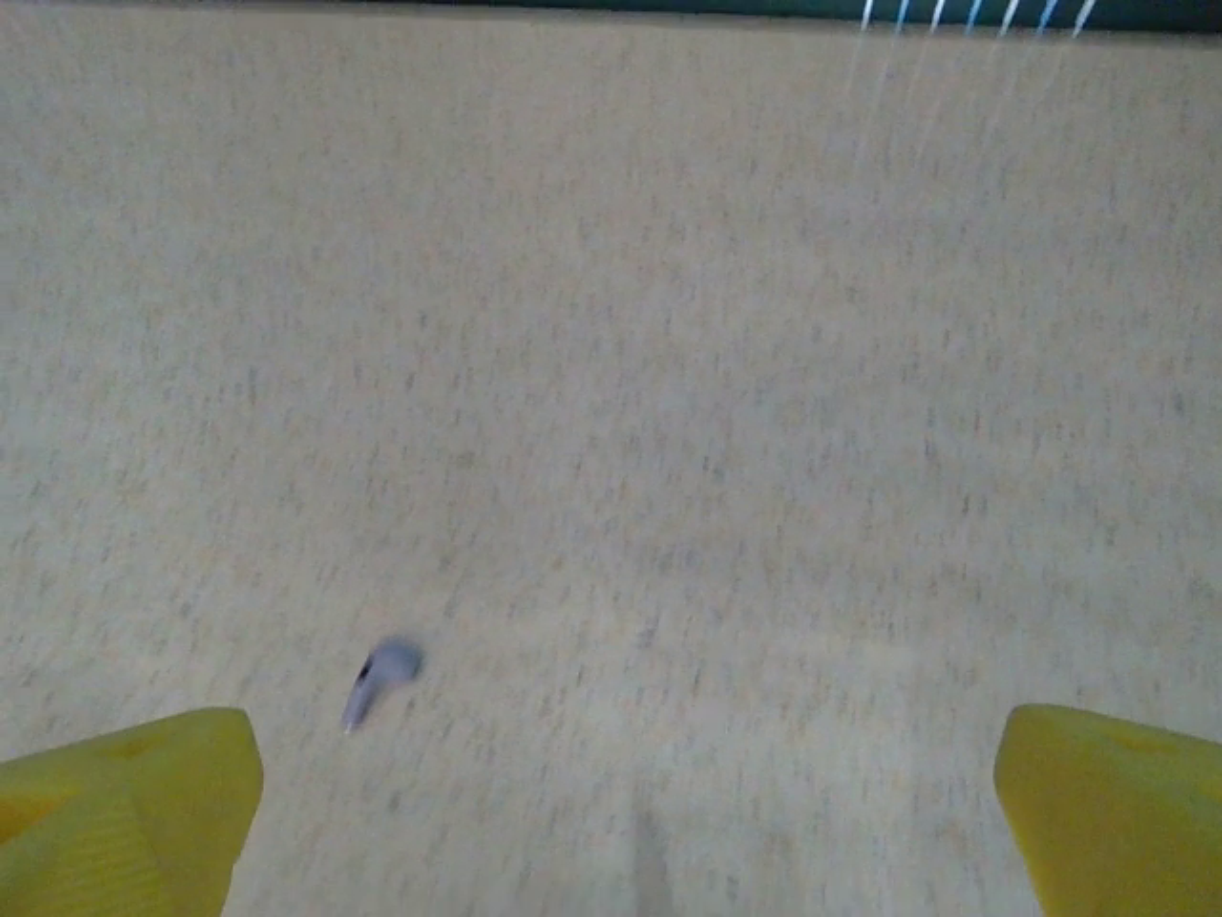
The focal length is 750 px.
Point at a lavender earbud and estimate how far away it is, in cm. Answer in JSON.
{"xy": [382, 681], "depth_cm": 26.1}
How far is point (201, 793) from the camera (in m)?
0.082
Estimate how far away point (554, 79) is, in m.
0.400
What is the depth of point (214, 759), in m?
0.085
